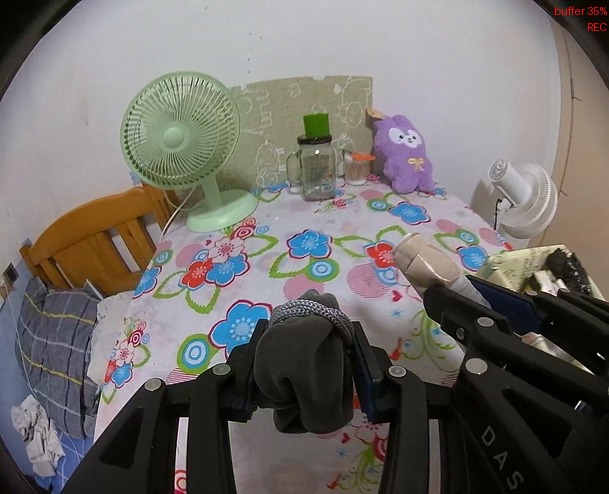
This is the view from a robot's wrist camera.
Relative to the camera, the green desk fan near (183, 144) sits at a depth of 12 inches.
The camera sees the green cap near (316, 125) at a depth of 16 inches.
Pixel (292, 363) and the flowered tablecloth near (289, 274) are 10 inches apart.
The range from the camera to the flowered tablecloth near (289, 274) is 13 inches.
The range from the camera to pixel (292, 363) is 3 inches.
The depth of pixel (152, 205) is 21 inches.
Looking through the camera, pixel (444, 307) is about 4 inches away.
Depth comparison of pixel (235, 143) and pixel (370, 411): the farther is pixel (235, 143).
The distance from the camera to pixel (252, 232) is 17 inches.
